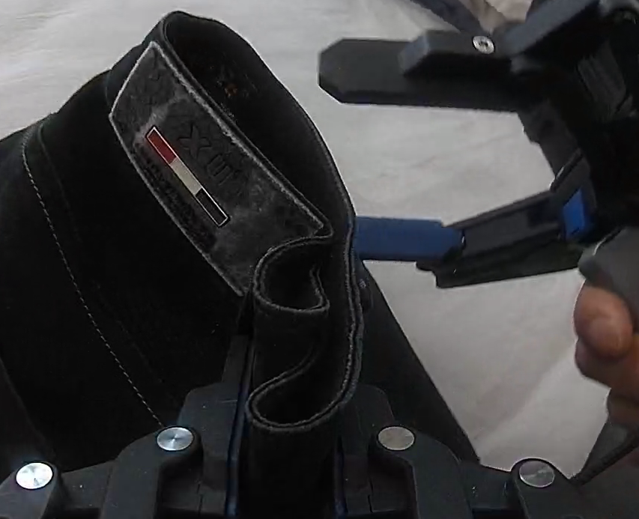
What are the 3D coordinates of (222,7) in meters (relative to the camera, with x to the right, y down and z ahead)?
(-0.126, -0.337, 0.551)

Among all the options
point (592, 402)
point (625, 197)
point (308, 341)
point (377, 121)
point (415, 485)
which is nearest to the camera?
point (415, 485)

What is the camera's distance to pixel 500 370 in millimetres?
309

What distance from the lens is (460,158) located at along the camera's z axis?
1.598 ft

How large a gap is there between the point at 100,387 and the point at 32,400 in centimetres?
2.9

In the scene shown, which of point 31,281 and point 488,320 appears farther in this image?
point 488,320

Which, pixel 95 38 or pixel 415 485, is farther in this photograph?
pixel 95 38

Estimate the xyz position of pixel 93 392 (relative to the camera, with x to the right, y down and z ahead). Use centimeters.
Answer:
(-7.9, 4.7, 14.6)

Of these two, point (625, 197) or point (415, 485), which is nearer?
point (415, 485)

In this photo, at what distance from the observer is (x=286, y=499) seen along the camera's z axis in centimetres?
8.7

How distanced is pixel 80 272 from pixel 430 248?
13.5 cm

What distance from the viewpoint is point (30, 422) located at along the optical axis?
0.452 feet

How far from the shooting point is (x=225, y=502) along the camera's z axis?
0.07m

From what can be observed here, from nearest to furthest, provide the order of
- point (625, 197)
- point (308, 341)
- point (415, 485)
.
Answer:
point (415, 485), point (308, 341), point (625, 197)

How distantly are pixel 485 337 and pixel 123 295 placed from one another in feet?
0.86

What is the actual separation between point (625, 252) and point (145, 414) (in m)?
0.17

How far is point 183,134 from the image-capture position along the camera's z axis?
138 millimetres

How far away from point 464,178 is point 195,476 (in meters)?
0.44

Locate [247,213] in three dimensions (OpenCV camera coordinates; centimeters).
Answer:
(-2.1, -1.3, 13.2)

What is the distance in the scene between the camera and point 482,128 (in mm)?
577

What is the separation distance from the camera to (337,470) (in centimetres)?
7.9

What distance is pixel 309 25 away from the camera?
1.976ft

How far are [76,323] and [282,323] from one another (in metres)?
0.10
